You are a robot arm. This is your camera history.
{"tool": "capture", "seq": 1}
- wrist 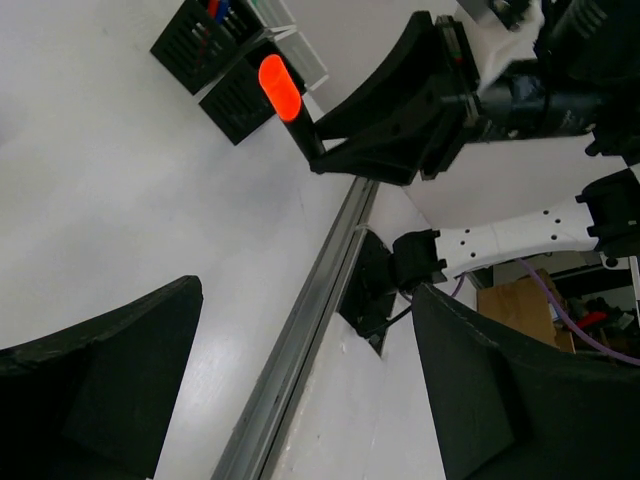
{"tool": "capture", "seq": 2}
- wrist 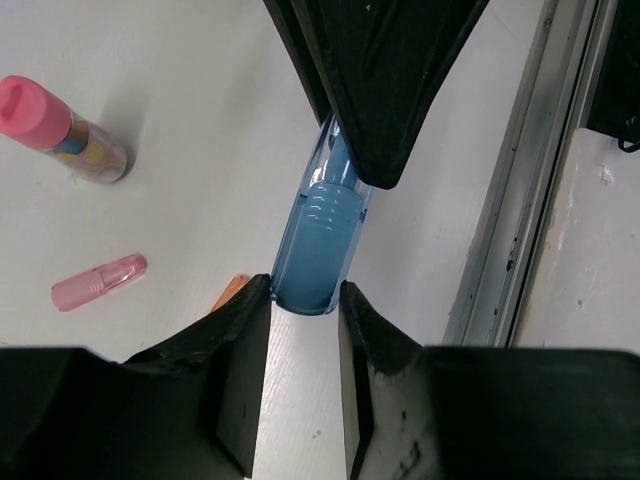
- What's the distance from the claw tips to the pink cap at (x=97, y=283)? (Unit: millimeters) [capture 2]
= 287
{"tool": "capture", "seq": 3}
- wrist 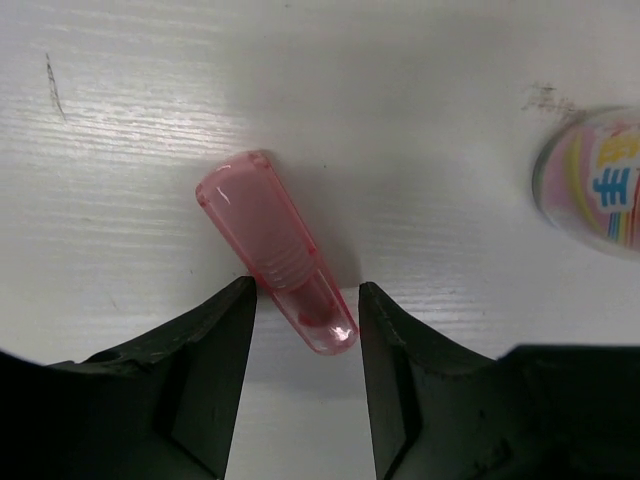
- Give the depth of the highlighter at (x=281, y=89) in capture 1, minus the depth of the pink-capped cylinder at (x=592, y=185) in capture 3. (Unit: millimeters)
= 118
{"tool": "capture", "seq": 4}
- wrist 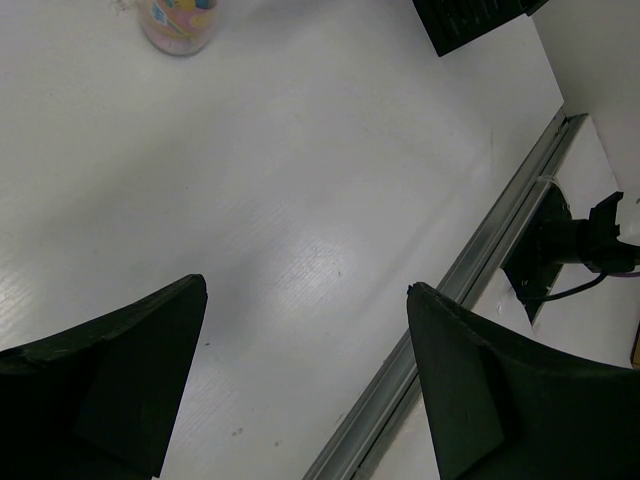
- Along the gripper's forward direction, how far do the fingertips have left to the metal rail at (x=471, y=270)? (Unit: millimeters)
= 213
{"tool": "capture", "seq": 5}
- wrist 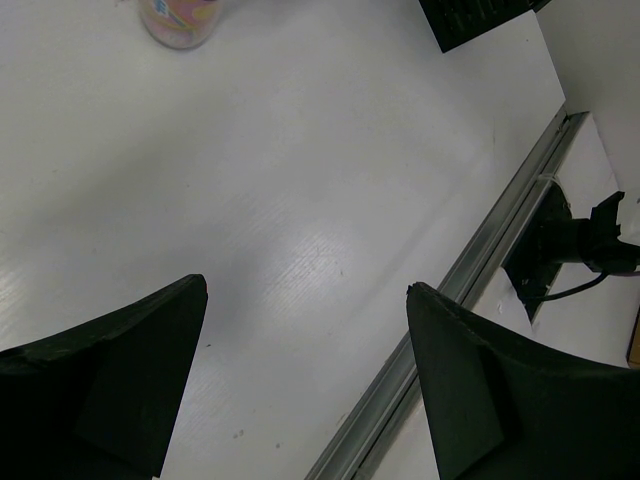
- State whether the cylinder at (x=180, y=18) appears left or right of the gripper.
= left
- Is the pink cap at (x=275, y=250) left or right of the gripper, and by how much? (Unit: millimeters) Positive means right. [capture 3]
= -10
